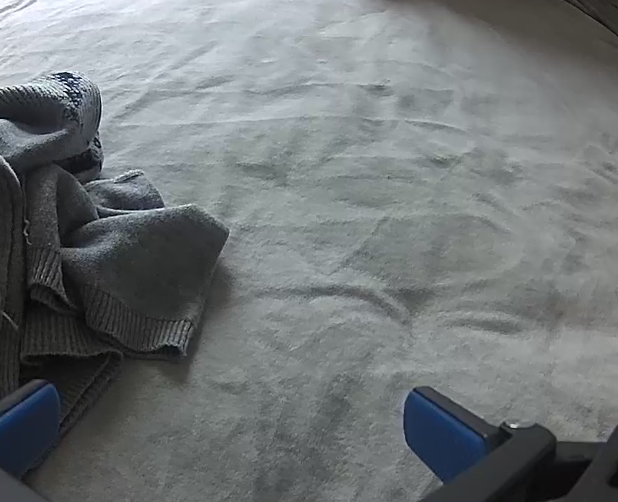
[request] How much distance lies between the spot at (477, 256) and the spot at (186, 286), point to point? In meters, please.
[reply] approx 0.18 meters
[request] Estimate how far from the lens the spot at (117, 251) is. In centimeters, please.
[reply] I'd estimate 25 centimeters.
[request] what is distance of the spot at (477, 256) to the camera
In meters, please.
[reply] The camera is 0.33 meters from the spot at (477, 256).
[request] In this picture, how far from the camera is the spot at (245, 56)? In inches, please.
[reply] 21 inches, roughly.
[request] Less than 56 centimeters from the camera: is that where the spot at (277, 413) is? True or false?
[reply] true
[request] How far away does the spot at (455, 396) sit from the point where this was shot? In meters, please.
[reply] It's 0.25 meters away.
